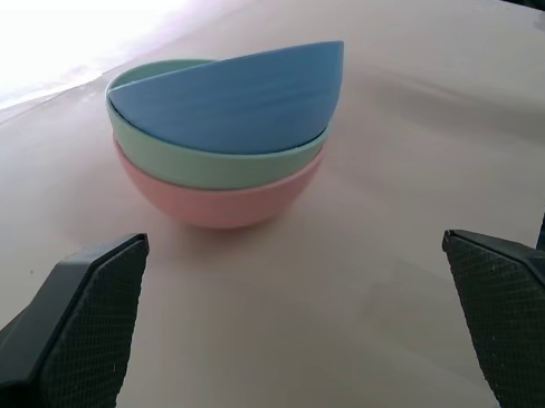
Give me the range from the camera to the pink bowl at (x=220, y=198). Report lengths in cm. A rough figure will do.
23 centimetres

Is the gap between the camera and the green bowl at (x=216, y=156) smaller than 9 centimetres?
no

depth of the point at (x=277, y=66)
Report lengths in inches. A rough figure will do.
8 inches

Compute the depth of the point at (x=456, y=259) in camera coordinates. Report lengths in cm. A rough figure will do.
10 centimetres

